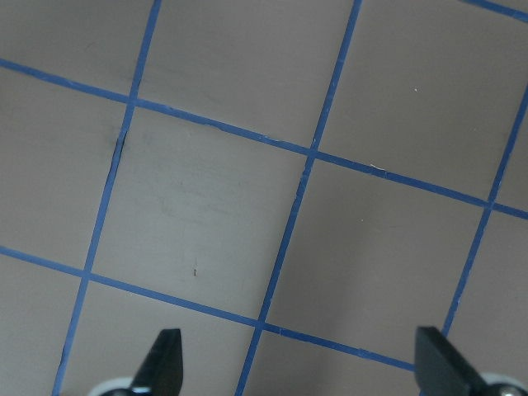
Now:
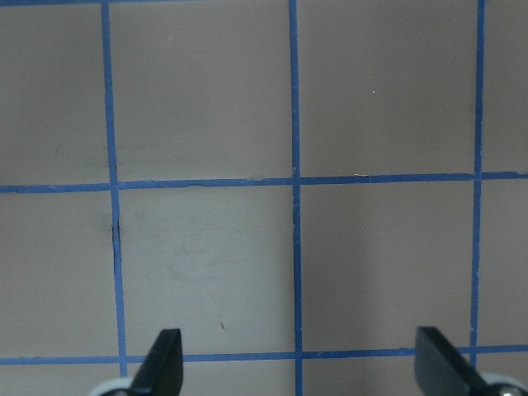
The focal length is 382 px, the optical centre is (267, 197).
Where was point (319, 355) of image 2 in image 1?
[280, 331]
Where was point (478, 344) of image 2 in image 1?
hidden
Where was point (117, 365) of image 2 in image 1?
[79, 279]
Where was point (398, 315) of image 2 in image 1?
[369, 316]
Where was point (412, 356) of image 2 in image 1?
[370, 359]
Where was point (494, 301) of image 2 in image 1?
[466, 332]
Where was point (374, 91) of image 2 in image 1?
[416, 90]
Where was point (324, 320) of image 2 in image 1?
[296, 298]
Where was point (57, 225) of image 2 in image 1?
[63, 122]
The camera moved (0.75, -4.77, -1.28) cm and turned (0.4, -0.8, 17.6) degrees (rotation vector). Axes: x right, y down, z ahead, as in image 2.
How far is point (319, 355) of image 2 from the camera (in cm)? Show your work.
Same point in image 1: (280, 331)
Lens distortion: small
Corrected for the turn = (280, 331) rotated by (-0.4, 0.8, -17.6) degrees = (326, 323)
Parallax in y = 323 - 355 = -32 px
Pixels from centre = 323 - 197 = 126 px
Depth = (focal length * move down - pixels from centre * move ahead) / parallax = (382 * (-4.77) - 126 * (-1.28)) / (-32) = (-1822.14 - (-161.28)) / (-32) = -1660.86 / (-32) = 51.9 cm
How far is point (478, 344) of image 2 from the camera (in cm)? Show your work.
Same point in image 1: hidden, so can't triangulate
Depth ≈ 52.4 cm
